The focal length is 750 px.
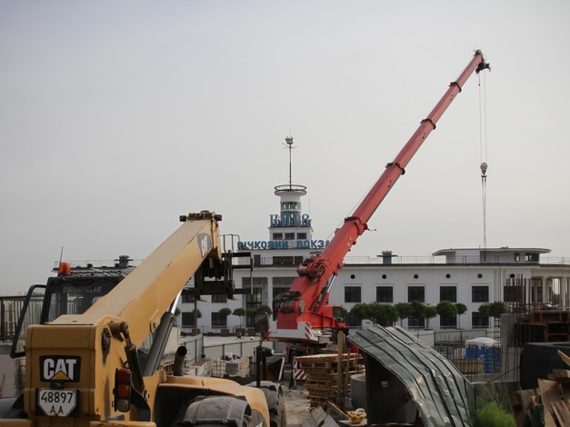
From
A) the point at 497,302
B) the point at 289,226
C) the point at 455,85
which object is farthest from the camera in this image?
the point at 289,226

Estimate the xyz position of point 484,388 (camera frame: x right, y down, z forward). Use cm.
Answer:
(418, 368, 1576)

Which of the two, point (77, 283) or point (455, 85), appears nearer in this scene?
point (77, 283)

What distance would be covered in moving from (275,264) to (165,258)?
61.2 meters

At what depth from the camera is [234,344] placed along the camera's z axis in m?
33.6

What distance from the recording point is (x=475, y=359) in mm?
26686

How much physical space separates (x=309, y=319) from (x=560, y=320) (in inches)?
415

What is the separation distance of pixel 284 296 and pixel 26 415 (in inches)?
836

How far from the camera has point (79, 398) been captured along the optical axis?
21.8 feet

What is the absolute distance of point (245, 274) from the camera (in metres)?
65.1

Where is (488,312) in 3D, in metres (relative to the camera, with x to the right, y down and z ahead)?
(16.40, 8.02, 60.46)

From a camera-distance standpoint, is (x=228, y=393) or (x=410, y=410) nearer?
(x=228, y=393)

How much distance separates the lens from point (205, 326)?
68444mm

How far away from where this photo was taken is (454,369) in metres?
15.1

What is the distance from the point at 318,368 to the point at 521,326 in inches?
216

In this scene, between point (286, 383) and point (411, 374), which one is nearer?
point (411, 374)

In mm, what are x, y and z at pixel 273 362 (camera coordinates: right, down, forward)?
(-404, 5093, 25418)

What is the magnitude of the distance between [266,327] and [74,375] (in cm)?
386

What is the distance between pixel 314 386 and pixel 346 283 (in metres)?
47.3

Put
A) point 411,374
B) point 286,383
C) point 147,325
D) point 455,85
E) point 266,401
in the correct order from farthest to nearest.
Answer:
point 455,85
point 286,383
point 411,374
point 266,401
point 147,325

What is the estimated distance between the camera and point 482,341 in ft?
110

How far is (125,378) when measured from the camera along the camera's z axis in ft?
23.5

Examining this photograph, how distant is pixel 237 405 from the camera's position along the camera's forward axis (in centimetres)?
846
